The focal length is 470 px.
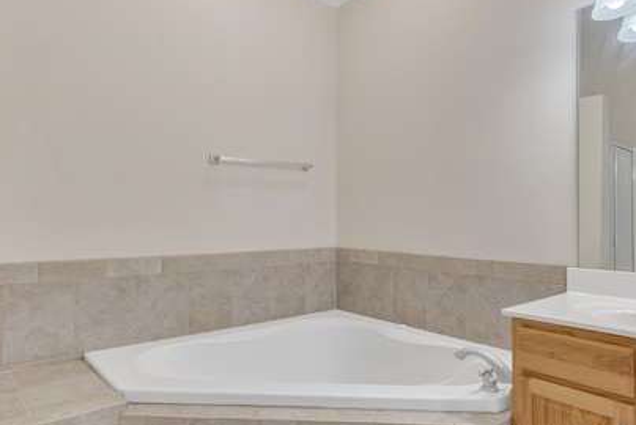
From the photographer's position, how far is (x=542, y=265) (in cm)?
196

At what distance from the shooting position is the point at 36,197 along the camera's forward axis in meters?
1.98

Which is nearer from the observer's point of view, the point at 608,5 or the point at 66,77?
the point at 608,5

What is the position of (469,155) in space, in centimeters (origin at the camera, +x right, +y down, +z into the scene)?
(74, -28, 225)

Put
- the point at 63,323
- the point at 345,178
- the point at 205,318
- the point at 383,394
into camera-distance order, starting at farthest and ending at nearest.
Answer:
the point at 345,178, the point at 205,318, the point at 63,323, the point at 383,394

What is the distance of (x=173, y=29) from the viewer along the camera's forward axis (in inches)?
91.5

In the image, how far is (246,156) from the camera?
8.36 feet

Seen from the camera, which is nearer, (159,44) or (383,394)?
(383,394)

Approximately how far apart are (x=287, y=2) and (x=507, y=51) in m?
1.29

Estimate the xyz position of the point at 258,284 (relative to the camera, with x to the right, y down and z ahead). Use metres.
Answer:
(-0.31, 0.39, 2.55)

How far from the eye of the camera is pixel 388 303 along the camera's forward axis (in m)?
2.57

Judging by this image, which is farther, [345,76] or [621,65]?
[345,76]

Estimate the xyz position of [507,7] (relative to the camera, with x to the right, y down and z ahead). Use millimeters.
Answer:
(871, -939, 2118)

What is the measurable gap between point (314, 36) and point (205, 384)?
2.08 metres

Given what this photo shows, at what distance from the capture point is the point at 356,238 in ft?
9.14

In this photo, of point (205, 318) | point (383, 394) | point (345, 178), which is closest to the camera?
point (383, 394)

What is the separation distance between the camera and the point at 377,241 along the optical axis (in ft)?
8.77

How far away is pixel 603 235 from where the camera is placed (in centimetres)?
179

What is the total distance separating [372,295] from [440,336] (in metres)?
0.49

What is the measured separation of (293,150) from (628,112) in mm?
1660

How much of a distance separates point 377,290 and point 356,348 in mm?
349

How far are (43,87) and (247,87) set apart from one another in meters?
0.96

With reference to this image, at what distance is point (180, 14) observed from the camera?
2.34m
